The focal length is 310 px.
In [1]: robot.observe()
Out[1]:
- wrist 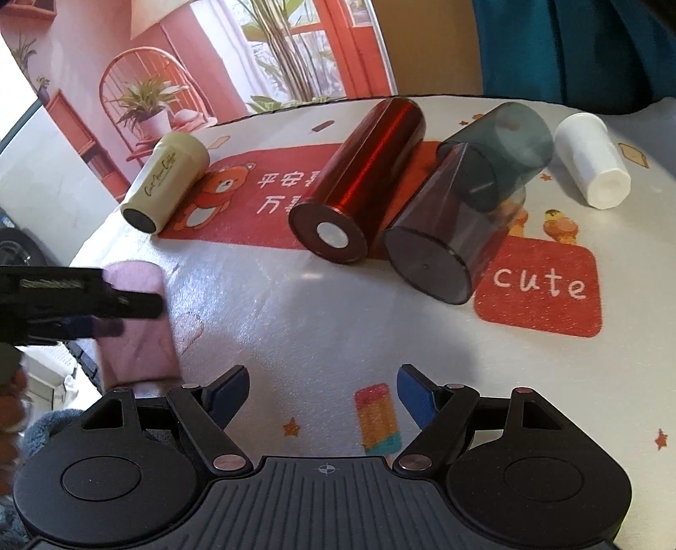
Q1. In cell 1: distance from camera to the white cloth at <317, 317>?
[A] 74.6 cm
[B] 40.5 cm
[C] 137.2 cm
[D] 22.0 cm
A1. [D] 22.0 cm

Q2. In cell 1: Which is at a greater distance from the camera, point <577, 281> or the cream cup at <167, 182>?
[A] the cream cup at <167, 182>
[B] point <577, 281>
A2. [A] the cream cup at <167, 182>

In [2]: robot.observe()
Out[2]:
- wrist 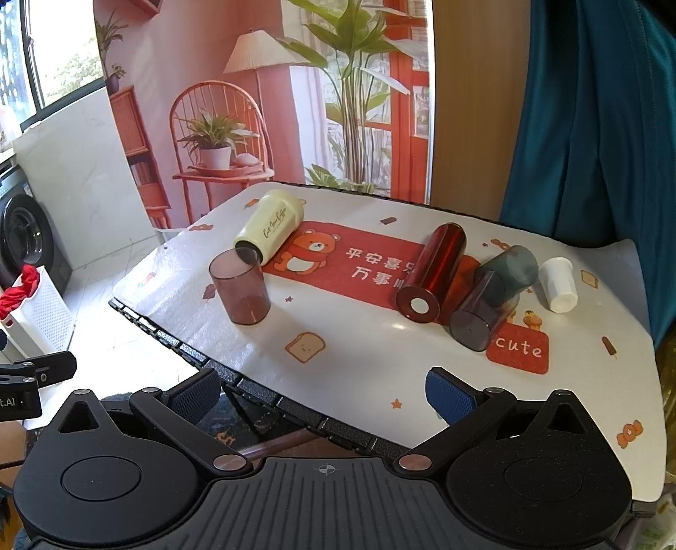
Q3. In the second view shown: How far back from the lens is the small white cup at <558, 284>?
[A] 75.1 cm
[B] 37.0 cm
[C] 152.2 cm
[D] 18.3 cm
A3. [B] 37.0 cm

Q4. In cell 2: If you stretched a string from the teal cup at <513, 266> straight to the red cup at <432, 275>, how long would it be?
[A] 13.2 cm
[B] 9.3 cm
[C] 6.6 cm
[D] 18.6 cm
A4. [A] 13.2 cm

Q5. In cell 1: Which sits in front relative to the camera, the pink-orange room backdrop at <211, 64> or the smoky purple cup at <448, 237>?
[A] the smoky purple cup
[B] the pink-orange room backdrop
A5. [A] the smoky purple cup

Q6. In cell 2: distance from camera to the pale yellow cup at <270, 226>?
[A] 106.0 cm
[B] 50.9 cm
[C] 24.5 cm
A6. [B] 50.9 cm

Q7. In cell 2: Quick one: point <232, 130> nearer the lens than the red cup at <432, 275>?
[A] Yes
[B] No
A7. [B] No

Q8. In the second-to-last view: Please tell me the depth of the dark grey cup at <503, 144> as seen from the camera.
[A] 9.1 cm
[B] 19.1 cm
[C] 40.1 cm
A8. [B] 19.1 cm

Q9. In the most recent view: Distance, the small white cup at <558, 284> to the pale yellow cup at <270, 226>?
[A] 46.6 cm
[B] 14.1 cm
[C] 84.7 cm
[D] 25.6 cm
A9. [A] 46.6 cm

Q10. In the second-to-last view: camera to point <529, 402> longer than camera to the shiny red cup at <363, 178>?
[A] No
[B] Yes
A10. [A] No

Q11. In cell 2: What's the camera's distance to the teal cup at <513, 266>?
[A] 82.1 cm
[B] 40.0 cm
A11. [B] 40.0 cm

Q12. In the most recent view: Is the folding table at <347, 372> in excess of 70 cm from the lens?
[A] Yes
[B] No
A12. [B] No

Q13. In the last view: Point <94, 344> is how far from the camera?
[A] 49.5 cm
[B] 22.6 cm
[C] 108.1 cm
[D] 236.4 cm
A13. [C] 108.1 cm

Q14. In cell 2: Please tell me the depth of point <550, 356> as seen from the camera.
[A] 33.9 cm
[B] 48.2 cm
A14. [A] 33.9 cm

